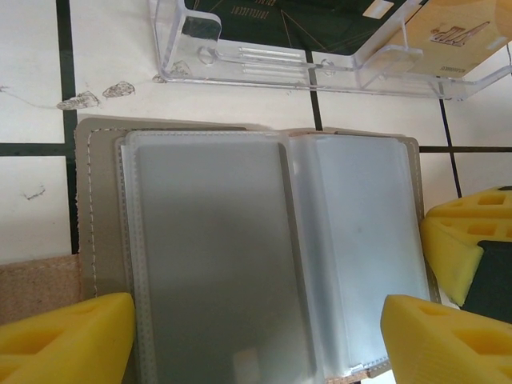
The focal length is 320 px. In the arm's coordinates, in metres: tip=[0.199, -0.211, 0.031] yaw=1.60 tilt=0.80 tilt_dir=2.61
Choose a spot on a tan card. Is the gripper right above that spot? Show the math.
Tan card: pixel (457, 31)
Spot straight below the gripper: (239, 303)
Error right in the picture ≈ 0.106 m
Error up in the picture ≈ 0.125 m
Picture right, in the arm's axes = (cos(yaw), sin(yaw)) = (cos(1.60), sin(1.60)) = (-0.029, 1.000)
Picture up, in the arm's axes = (-sin(yaw), cos(yaw)) = (-1.000, -0.029)
Move = error right · picture right + error up · picture up = 0.106 · (-0.029, 1.000) + 0.125 · (-1.000, -0.029) = (-0.128, 0.102) m
Goal = tip + move = (0.199, -0.211) + (-0.128, 0.102) = (0.071, -0.109) m
Distance to move = √((-0.128)² + 0.102²) = 0.164 m
Lined up (within 0.02 m)? 0.164 ≥ 0.02, so no
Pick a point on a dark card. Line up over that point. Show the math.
Dark card: pixel (272, 17)
Spot straight below the gripper: (239, 303)
Error right in the picture ≈ 0.008 m
Error up in the picture ≈ 0.105 m
Picture right, in the arm's axes = (cos(yaw), sin(yaw)) = (cos(1.60), sin(1.60)) = (-0.029, 1.000)
Picture up, in the arm's axes = (-sin(yaw), cos(yaw)) = (-1.000, -0.029)
Move = error right · picture right + error up · picture up = 0.008 · (-0.029, 1.000) + 0.105 · (-1.000, -0.029) = (-0.105, 0.005) m
Goal = tip + move = (0.199, -0.211) + (-0.105, 0.005) = (0.094, -0.206) m
Distance to move = √((-0.105)² + 0.005²) = 0.105 m
Already lined up (within 0.02 m)? 0.105 ≥ 0.02, so no
